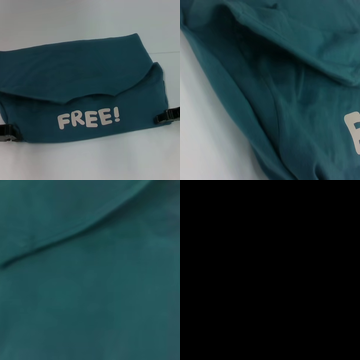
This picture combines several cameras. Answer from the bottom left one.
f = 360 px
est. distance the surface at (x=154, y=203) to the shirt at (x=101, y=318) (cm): 8.9
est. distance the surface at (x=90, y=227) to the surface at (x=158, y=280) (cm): 6.1
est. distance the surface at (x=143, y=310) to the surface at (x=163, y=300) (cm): 1.3
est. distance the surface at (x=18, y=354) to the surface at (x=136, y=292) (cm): 8.5
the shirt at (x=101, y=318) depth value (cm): 22.4
